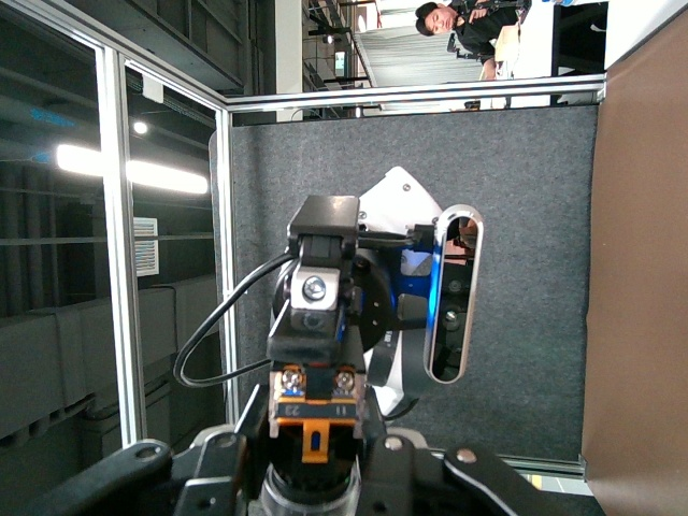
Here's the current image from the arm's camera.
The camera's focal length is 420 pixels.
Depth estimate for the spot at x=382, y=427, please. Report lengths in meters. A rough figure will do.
About 0.13 m.
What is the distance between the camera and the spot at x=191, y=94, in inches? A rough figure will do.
Somewhere near 48 in.
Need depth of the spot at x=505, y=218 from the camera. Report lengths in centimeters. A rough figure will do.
134 cm.
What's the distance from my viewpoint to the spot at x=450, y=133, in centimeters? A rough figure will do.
The spot at x=450, y=133 sits about 135 cm away.
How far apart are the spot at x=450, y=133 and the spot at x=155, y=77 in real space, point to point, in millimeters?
~884 mm
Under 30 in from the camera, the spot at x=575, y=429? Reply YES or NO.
NO
